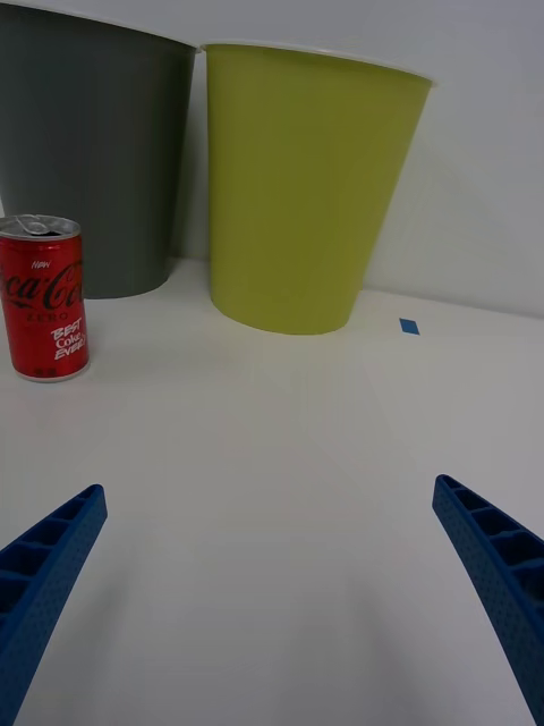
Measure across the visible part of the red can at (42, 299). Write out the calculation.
Actual size ≈ 11.0 cm
Edges: (37, 216), (47, 380)
Size in the image = √((47 - 37)² + (380 - 216)²) = 164 px
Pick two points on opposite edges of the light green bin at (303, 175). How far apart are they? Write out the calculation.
Actual size ≈ 22.9 cm
Edges: (291, 333), (319, 53)
Size in the image = √((319 - 291)² + (333 - 53)²) = 281 px
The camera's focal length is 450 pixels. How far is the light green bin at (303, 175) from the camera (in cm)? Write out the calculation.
Distance from the camera = focal length · actual size / size in the image = 450 · 22.9 / 281 = 36.7 cm
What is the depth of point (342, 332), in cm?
46.3
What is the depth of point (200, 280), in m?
0.531
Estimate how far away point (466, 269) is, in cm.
57.7
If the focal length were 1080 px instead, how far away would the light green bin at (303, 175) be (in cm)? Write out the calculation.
Distance from the camera = focal length · actual size / size in the image = 1080 · 22.9 / 281 = 88.0 cm
